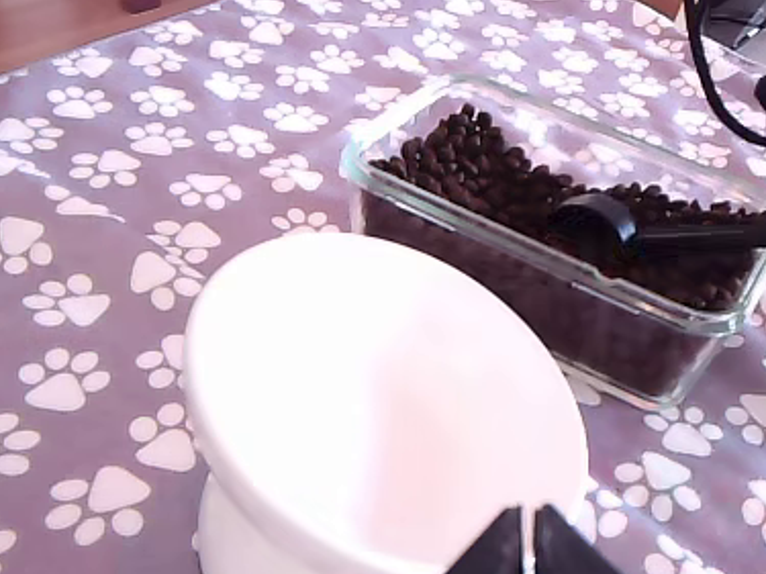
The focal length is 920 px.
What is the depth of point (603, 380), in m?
0.40
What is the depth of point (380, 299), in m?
0.32
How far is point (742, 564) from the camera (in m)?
0.34
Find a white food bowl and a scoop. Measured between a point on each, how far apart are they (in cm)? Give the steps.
White food bowl: at (374, 403), depth ≈ 31.3 cm
Scoop: at (593, 221), depth ≈ 41.4 cm
Offset in the image plane ≈ 11.3 cm
Depth offset = 41.4 - 31.3 = 10.1 cm
Straight-line distance = sqrt(offset in the image plane^2 + depth offset^2) = sqrt(11.3^2 + 10.1^2) = 15.2 cm
